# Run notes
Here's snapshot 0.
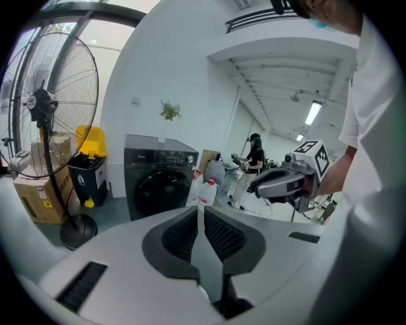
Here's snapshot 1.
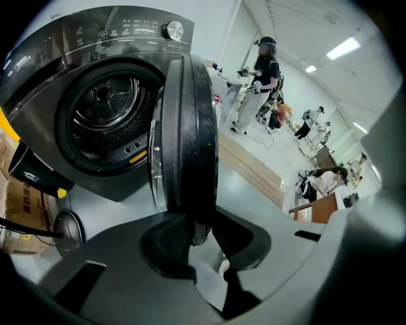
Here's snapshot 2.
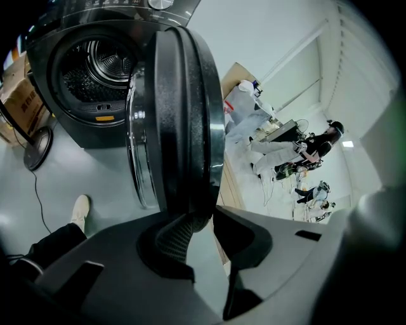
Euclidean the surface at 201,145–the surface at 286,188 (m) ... 3.51
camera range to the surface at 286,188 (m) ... 2.32
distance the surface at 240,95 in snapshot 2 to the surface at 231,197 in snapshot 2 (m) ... 1.29
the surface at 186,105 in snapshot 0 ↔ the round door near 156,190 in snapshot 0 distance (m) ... 1.26
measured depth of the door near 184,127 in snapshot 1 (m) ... 0.07
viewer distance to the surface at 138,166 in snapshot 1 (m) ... 0.46
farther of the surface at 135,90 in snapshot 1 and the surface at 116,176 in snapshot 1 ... surface at 135,90 in snapshot 1
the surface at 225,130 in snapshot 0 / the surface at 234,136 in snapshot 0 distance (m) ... 0.89
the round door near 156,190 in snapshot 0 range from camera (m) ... 0.70
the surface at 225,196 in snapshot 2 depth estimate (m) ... 1.00
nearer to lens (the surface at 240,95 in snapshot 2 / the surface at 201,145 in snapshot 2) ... surface at 201,145 in snapshot 2
